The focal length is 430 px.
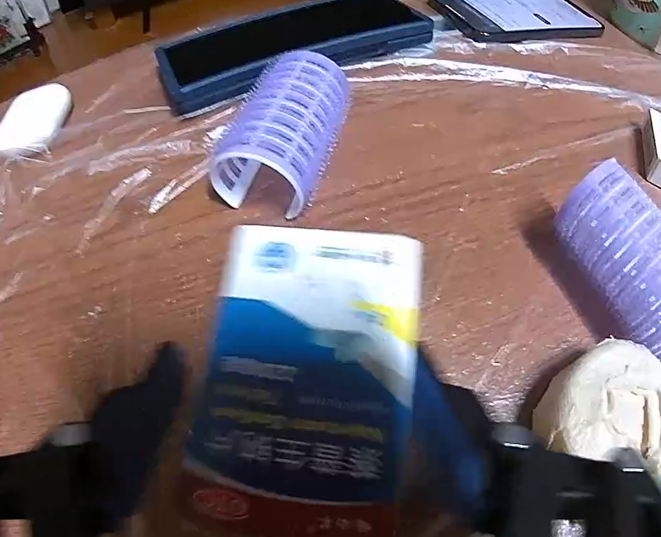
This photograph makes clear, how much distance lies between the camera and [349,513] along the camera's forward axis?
0.075 m

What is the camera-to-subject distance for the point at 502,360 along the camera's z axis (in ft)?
0.447

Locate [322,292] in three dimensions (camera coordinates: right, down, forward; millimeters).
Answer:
(-2, 6, 100)

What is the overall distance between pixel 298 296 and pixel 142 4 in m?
1.234

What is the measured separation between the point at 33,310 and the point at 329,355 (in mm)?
133

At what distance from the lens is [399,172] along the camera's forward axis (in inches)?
7.09

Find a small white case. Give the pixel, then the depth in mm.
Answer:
[35,126], 190 mm

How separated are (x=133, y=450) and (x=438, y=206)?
0.464ft

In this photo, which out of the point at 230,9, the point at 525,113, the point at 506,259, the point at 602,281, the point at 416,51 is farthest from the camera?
the point at 230,9

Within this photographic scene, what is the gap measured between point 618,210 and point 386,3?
19.7 centimetres

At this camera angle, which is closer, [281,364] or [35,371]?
[281,364]

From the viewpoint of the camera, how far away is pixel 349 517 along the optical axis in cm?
7.5

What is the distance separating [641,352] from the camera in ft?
0.364

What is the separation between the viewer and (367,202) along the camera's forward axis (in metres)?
0.171

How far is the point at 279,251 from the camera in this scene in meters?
0.106

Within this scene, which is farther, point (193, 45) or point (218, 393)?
point (193, 45)

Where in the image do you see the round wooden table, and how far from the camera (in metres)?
[49,283], 0.153 metres

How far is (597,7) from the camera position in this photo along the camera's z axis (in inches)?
11.61

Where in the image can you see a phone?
[518,14]

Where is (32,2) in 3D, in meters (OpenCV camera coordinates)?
(-0.938, -0.856, 0.932)

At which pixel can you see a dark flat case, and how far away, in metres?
(294, 38), 0.211 metres
